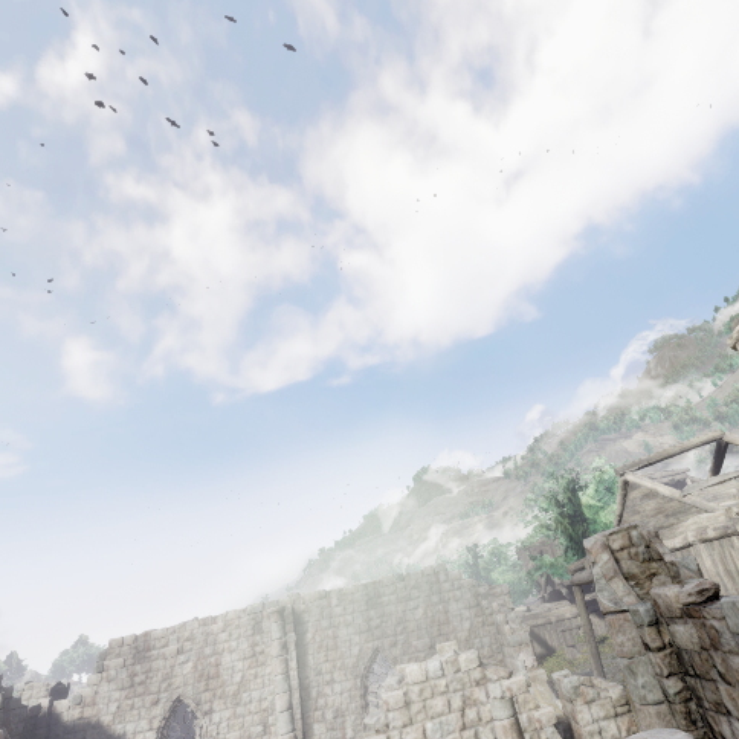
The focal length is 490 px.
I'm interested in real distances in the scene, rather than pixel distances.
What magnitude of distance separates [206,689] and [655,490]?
785 inches

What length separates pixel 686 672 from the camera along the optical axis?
22.5 feet

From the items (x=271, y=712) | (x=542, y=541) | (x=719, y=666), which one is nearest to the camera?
(x=719, y=666)

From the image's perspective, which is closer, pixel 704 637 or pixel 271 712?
pixel 704 637

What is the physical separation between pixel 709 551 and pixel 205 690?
66.7 ft

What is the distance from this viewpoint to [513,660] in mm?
17815

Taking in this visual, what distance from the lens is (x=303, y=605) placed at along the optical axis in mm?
21713

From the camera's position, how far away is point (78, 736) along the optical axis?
20115mm

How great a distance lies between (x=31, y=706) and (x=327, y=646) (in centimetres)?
1163

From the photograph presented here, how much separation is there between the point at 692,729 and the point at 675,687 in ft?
1.78

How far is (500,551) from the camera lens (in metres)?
49.7

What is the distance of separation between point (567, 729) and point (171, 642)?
16374mm

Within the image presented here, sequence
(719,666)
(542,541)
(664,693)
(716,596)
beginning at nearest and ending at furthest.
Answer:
(719,666) → (716,596) → (664,693) → (542,541)

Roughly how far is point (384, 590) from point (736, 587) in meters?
13.7

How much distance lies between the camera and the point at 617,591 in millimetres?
8052

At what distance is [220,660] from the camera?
20952 millimetres

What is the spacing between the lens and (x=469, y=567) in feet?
156

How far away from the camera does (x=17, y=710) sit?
19434mm

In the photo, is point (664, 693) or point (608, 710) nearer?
point (664, 693)

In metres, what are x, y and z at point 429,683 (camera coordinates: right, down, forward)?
(1.59, 8.07, 12.00)

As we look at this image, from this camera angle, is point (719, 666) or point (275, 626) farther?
point (275, 626)

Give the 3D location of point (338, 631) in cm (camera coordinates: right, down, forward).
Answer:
(-127, 1165, 2119)

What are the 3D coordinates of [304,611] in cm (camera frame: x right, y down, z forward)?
(-277, 1090, 2162)
